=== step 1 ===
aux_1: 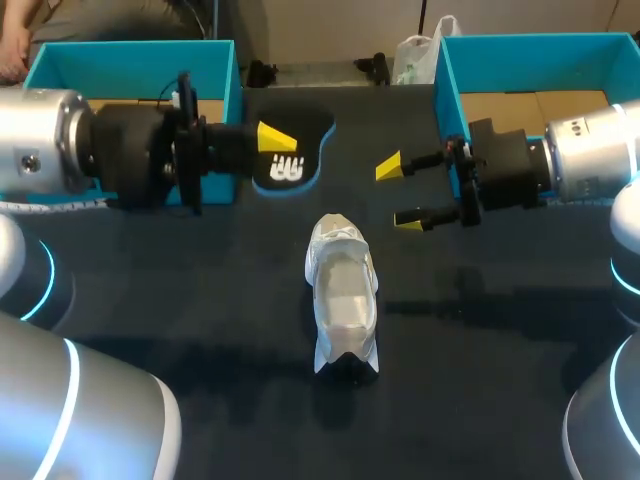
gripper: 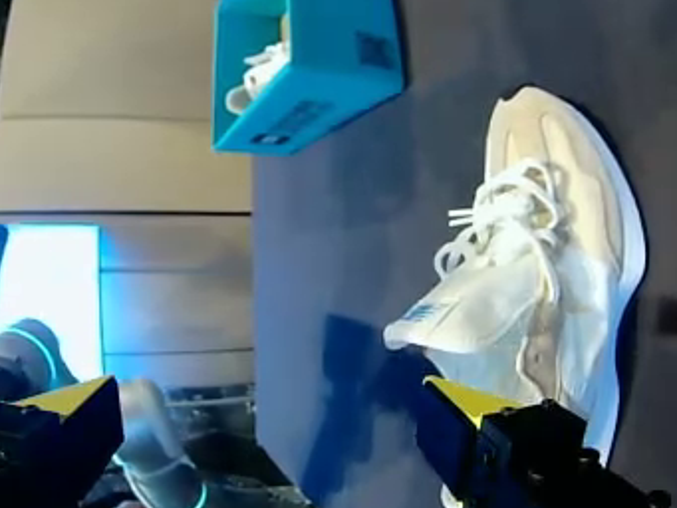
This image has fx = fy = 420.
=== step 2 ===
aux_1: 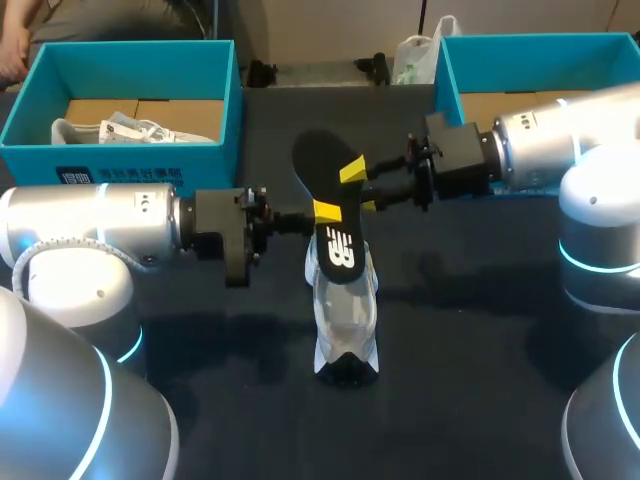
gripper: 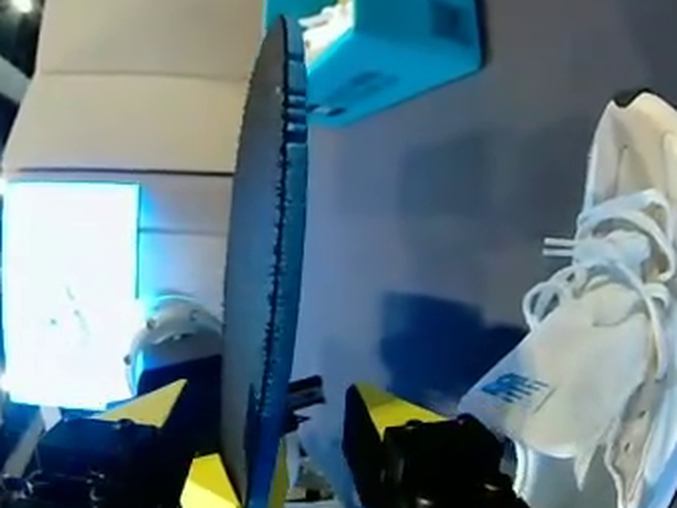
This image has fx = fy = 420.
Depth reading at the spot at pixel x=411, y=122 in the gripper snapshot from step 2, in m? 0.49 m.
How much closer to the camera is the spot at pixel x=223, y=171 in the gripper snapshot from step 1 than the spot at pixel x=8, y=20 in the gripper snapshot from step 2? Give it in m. 1.53 m.
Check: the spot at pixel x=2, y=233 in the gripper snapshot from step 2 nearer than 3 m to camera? Yes.
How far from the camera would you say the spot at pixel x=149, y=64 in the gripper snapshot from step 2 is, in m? 1.90 m.
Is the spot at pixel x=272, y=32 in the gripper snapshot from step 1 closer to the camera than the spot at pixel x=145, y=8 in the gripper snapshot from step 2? Yes.
